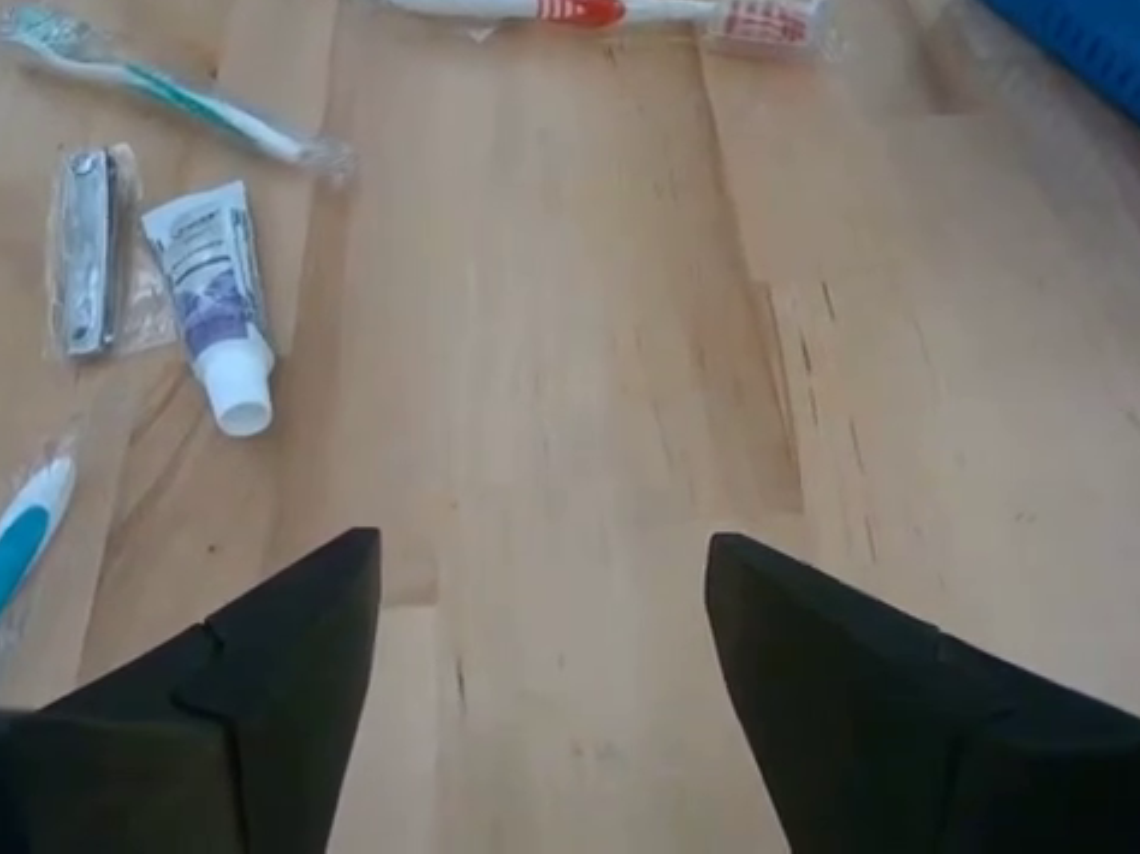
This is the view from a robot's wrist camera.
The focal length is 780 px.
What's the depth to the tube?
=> 22.1 cm.
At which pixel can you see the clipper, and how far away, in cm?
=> <85, 217>, 25.6 cm
